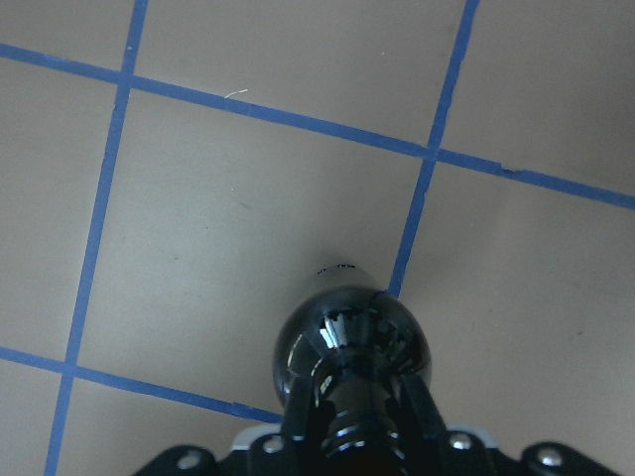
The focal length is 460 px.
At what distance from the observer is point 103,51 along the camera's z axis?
1.149ft

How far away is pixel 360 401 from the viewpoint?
0.14 metres

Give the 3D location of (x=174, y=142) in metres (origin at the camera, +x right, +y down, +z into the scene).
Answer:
(-0.113, -0.076, 0.357)

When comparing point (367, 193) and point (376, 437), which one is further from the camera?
point (367, 193)

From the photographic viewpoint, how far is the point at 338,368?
168mm

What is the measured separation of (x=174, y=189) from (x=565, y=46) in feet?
1.04

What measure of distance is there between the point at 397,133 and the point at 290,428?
274mm

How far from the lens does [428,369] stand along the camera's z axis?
0.679ft

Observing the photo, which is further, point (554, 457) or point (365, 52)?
point (365, 52)

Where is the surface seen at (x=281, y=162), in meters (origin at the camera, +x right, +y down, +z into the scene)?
(-0.030, -0.060, 0.357)

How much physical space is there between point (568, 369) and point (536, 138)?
187mm

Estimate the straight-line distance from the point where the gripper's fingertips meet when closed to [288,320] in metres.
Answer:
0.06

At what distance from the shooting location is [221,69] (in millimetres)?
350

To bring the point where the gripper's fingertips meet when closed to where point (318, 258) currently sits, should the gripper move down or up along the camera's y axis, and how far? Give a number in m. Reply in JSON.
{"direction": "up", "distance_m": 0.043}

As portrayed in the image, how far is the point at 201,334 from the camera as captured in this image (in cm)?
37.4

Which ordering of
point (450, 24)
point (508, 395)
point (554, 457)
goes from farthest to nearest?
point (508, 395) → point (450, 24) → point (554, 457)

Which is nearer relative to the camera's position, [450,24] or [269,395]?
[450,24]

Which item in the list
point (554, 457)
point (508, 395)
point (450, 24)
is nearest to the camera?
point (554, 457)

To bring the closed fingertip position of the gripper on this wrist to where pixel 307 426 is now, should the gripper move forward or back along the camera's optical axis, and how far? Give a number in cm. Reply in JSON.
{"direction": "back", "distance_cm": 3.7}

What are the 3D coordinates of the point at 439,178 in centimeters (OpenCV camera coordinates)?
(9.2, -4.8, 35.6)

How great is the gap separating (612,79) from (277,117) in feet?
0.84

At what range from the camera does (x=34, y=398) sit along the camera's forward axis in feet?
1.25

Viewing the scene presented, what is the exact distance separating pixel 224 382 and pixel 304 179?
17.7 cm

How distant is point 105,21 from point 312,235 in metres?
0.23

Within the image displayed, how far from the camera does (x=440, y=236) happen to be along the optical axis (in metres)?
0.36

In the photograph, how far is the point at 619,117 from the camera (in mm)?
349

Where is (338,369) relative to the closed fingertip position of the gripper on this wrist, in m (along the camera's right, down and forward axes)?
(-0.006, -0.010, 0.007)
